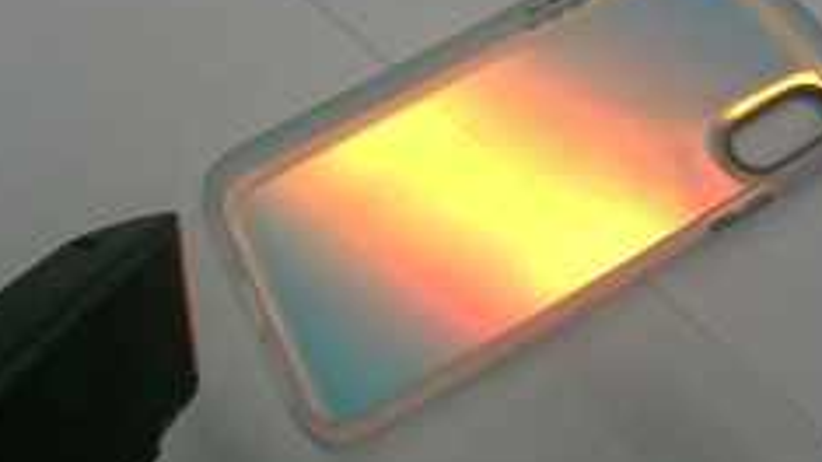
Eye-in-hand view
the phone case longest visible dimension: 6 in
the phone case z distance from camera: 7 in
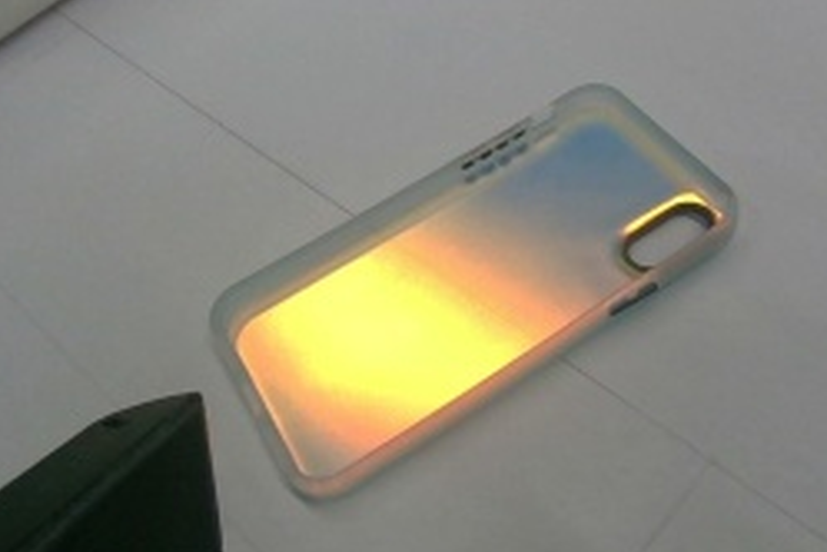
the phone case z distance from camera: 8 in
